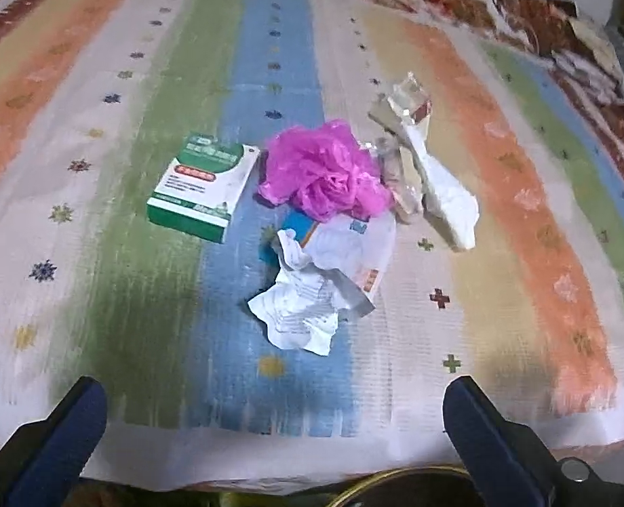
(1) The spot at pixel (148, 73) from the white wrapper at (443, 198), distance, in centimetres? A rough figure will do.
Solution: 39 centimetres.
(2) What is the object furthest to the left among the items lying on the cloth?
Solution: A green and white box
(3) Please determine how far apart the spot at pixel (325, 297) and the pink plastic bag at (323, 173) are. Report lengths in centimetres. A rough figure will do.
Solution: 10 centimetres.
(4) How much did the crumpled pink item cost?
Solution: I can't tell its cost from the photo.
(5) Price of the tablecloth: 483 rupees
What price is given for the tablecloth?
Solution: 483 rupees
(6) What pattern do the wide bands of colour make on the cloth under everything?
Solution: Multicoloured stripes
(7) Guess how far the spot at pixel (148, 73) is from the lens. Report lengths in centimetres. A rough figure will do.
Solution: 47 centimetres.
